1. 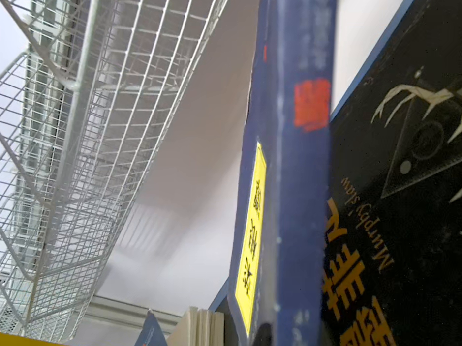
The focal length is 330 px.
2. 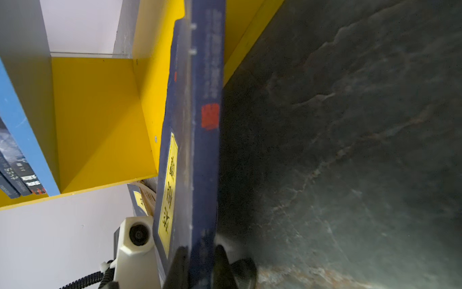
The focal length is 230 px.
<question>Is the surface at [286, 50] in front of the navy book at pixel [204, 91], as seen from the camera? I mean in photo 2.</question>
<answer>nope</answer>
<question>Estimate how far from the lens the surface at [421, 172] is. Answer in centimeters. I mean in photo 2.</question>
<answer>9.1 centimeters</answer>
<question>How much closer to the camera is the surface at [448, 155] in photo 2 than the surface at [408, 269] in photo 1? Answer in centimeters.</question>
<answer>3.3 centimeters</answer>
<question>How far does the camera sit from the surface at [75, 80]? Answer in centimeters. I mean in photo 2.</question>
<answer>30.6 centimeters</answer>
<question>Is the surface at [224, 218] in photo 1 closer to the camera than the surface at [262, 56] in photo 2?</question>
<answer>nope</answer>
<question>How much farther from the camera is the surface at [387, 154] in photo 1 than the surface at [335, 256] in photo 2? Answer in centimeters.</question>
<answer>2.7 centimeters</answer>
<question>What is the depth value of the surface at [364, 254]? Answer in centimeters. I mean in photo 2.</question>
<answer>11.2 centimeters</answer>
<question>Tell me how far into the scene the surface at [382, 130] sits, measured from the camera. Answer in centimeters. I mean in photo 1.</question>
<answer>16.2 centimeters</answer>
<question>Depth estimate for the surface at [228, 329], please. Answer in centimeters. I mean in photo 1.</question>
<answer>27.1 centimeters</answer>
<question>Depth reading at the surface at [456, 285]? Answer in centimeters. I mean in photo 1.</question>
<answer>9.8 centimeters</answer>
